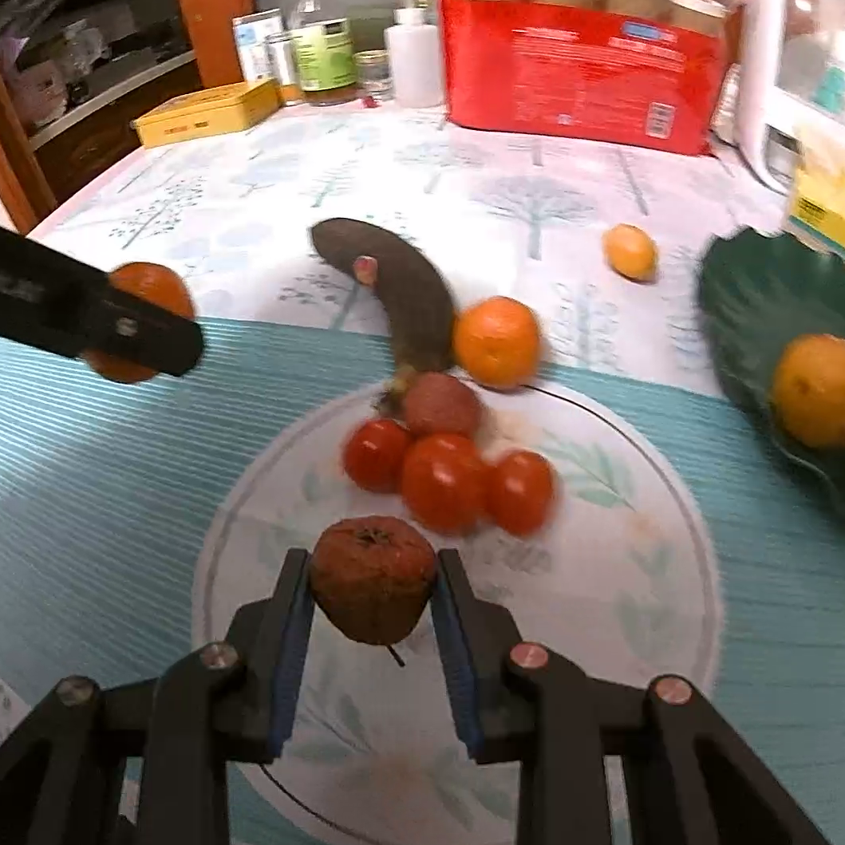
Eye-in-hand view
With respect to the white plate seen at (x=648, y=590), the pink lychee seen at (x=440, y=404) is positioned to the left in the frame.
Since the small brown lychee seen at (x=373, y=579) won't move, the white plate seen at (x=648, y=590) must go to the left in the image to meet it.
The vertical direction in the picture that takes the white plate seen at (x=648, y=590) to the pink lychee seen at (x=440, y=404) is up.
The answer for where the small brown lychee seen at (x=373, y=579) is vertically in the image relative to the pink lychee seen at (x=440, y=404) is down.
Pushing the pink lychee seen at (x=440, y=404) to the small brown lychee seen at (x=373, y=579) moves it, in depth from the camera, closer
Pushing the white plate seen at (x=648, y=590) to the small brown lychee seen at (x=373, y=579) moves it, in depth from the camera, closer
